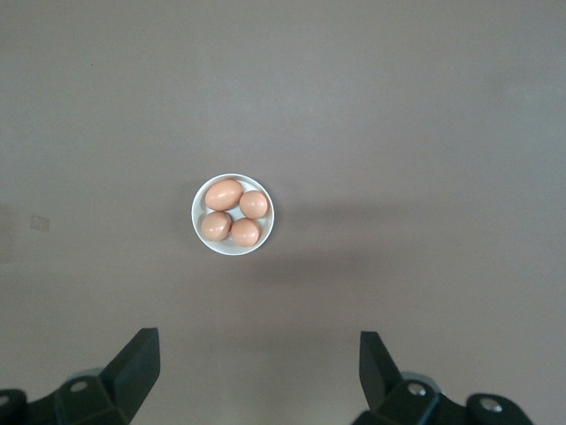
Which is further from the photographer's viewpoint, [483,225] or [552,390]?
[552,390]

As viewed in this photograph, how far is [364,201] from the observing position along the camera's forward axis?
0.54 meters

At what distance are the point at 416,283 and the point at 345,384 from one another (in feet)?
0.70

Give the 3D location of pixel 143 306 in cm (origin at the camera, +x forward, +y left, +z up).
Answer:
(56.6, 23.5, -15.4)

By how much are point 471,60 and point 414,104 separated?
0.339 feet

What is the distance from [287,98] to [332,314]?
351mm

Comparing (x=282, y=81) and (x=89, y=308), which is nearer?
(x=282, y=81)

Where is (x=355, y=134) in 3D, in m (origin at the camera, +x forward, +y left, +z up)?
(0.518, -0.107, 0.121)

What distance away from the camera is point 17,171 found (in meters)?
0.53

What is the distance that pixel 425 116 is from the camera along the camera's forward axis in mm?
513

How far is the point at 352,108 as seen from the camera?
0.51 metres

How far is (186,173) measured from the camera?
0.53 meters

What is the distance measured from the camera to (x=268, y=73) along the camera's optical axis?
504 mm

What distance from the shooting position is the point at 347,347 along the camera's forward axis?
57.6cm

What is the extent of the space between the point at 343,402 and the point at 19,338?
0.56 m

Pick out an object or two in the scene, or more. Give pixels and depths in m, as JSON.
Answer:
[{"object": "bowl", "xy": [233, 253], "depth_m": 0.505}]

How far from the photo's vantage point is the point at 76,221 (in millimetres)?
543

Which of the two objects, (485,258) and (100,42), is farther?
(485,258)
